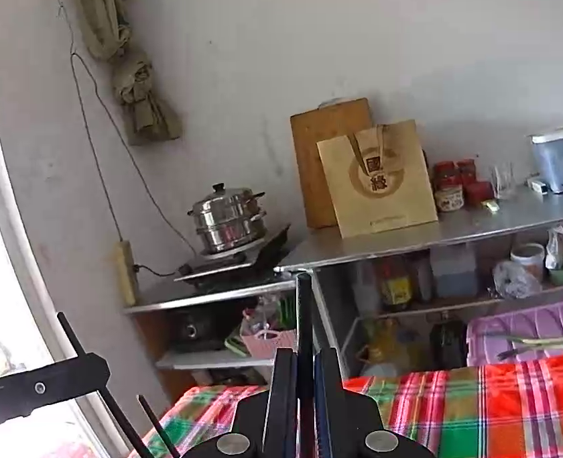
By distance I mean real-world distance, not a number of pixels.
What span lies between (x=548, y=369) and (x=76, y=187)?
4.793ft

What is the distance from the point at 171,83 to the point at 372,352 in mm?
1374

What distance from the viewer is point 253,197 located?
143.2 centimetres

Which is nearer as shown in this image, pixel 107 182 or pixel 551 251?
pixel 551 251

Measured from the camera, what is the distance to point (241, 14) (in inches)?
59.45

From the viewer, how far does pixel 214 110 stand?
1.661 meters

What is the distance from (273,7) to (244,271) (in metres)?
1.024

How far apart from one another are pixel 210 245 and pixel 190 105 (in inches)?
25.58

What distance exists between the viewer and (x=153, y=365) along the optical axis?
151.0 centimetres

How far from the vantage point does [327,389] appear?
0.095 m

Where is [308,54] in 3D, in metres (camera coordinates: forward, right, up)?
(1.471, 0.097, 0.664)

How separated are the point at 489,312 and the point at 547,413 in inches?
41.07

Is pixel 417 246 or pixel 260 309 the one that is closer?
pixel 417 246

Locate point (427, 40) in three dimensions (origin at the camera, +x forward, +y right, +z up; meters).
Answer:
(1.296, 0.510, 0.679)

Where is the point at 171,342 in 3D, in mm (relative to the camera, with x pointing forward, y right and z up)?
(1593, -451, -454)

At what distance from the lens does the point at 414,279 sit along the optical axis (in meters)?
1.407

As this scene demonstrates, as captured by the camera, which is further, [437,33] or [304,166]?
[304,166]

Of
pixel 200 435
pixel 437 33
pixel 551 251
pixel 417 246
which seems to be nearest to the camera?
pixel 200 435

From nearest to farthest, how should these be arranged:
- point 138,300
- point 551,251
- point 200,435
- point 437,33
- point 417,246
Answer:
point 200,435 → point 417,246 → point 551,251 → point 437,33 → point 138,300

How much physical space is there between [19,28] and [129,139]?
2.234ft

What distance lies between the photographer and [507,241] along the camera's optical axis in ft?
4.379

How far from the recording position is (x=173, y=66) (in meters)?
1.662

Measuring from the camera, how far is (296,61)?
4.898ft
